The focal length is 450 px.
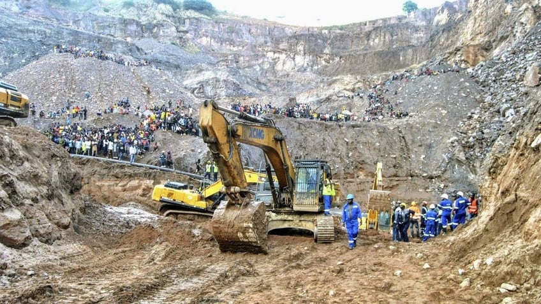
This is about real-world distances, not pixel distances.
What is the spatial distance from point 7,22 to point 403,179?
56115 millimetres

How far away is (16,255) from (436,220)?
9.65 m

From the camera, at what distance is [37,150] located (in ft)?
38.0

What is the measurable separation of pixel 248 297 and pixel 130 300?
1538mm

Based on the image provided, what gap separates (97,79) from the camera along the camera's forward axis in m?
42.1

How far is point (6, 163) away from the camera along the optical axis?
9844mm

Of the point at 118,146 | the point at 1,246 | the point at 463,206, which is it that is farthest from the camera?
the point at 118,146

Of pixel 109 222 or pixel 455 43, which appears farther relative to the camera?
pixel 455 43

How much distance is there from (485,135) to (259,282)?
80.7 feet

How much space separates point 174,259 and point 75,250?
2.32m

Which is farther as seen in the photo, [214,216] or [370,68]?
[370,68]

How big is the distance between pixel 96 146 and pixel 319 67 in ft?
173

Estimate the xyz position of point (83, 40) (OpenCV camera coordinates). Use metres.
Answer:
(-26.21, -15.68, 62.97)

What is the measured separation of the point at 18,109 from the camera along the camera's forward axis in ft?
57.4

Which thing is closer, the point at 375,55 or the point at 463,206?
the point at 463,206

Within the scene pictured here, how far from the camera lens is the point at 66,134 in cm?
2456

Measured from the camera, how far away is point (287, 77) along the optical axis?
2790 inches

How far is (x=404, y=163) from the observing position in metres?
28.9

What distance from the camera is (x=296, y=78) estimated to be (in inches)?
2724

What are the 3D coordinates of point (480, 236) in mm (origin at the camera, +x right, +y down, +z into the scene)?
(3215, 1302, 6879)

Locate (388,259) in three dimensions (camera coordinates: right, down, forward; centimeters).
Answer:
(217, 199, 827)

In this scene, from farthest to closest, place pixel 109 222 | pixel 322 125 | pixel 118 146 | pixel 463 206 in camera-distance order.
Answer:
pixel 322 125 → pixel 118 146 → pixel 109 222 → pixel 463 206

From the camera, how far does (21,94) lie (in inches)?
698
